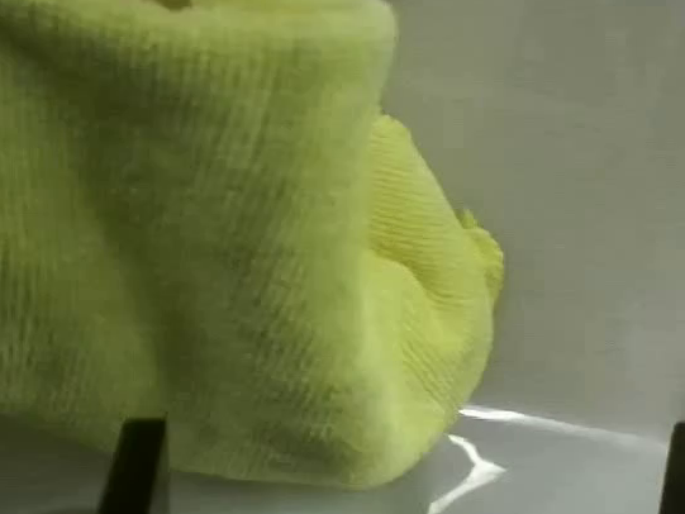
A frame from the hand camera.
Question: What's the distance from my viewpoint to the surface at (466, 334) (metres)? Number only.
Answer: 0.229

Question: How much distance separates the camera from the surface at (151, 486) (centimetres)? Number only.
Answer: 12.8

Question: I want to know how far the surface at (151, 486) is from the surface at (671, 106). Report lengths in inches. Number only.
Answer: 6.7

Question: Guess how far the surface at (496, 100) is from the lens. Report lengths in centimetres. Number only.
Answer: 24.4

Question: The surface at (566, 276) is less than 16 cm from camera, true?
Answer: No.

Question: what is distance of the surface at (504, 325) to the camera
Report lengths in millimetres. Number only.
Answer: 272

